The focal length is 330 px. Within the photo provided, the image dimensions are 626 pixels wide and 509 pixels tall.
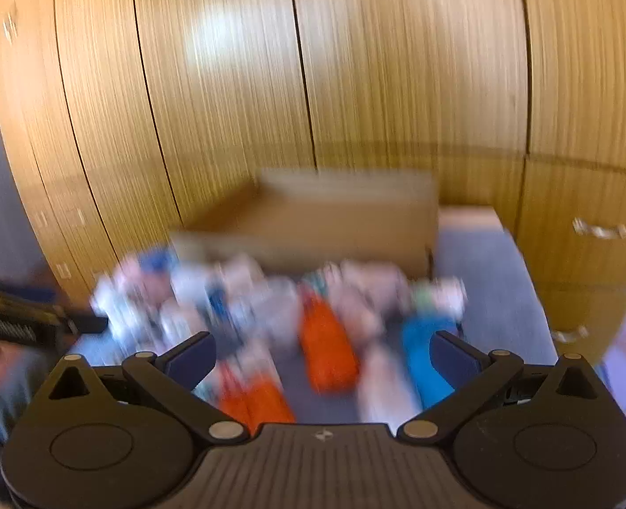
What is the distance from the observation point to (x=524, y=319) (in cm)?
28.4

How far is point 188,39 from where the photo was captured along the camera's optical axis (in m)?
0.450

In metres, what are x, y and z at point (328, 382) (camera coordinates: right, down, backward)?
(0.011, 0.094, -0.237)

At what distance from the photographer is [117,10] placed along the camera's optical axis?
17.21 inches

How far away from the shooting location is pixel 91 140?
62.0cm

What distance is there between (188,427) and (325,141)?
1.573 feet

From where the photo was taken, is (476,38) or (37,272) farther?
(37,272)

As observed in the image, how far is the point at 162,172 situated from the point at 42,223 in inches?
26.74

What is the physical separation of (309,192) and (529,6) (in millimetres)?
451

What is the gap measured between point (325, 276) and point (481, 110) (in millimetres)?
318

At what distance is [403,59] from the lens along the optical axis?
1.282ft

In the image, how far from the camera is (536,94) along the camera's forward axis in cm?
35.0

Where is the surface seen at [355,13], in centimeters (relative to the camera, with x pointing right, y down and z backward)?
(5.4, -32.8, -37.3)

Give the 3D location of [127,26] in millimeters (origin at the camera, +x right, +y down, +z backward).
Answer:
(-350, -426, -453)

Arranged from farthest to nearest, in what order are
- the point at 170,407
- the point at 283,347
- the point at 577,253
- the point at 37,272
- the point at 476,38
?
the point at 37,272, the point at 577,253, the point at 476,38, the point at 283,347, the point at 170,407

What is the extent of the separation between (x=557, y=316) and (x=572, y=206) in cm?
23.3

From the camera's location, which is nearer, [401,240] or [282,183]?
[401,240]

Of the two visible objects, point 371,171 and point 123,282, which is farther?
point 371,171

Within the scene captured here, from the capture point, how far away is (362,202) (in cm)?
51.7

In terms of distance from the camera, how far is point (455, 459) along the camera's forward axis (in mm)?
47

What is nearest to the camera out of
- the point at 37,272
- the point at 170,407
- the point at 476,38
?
the point at 170,407

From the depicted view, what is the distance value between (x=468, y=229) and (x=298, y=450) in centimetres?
45.0

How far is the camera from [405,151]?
0.461m
